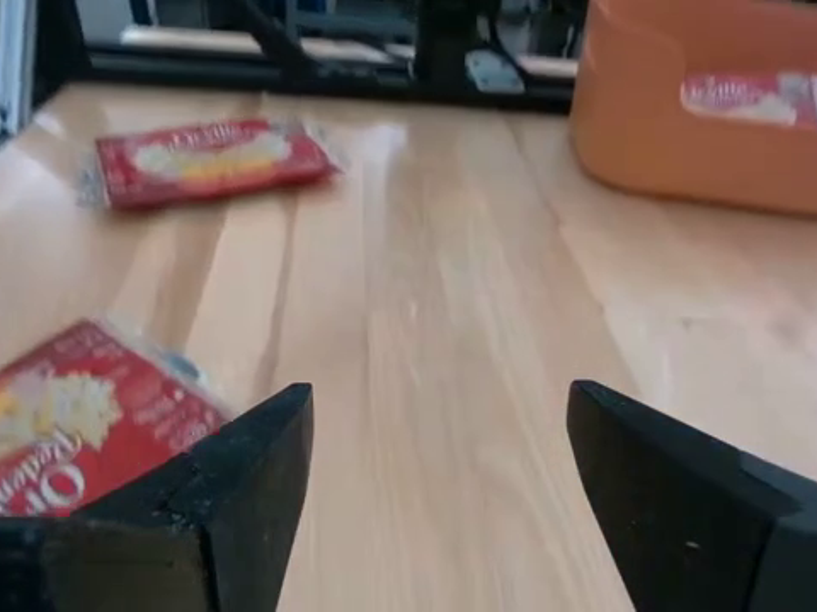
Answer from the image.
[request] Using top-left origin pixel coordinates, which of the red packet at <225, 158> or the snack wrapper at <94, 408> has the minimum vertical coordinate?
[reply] The red packet
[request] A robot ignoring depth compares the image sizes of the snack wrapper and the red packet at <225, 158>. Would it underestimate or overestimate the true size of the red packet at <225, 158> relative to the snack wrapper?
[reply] Underestimate
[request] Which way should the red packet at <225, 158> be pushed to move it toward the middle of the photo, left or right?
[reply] Right
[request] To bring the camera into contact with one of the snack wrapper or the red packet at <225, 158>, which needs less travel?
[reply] The snack wrapper
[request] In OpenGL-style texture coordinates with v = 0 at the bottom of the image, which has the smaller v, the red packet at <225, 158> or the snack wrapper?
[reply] The snack wrapper
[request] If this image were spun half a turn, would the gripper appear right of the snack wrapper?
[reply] No
